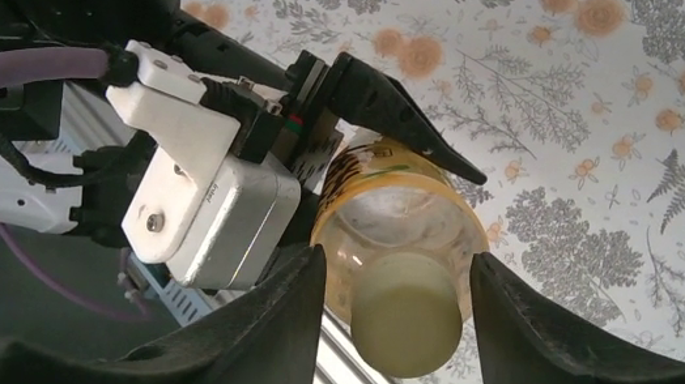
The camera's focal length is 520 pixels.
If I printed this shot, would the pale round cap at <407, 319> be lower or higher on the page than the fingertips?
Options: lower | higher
lower
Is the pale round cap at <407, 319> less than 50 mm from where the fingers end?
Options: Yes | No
Yes
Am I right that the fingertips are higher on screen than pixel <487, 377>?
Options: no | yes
yes
